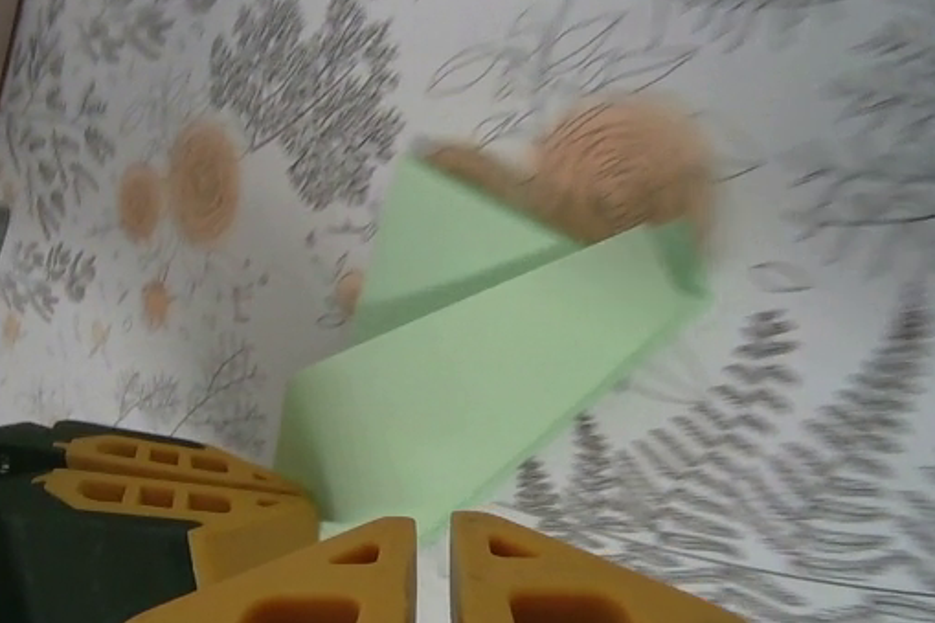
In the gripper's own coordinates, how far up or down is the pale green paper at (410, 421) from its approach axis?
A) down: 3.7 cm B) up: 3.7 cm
A)
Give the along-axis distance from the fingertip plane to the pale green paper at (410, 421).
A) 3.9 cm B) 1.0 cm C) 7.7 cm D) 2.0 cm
C)
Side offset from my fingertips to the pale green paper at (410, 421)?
left: 0.5 cm
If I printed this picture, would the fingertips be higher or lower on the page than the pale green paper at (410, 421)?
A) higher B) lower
B)
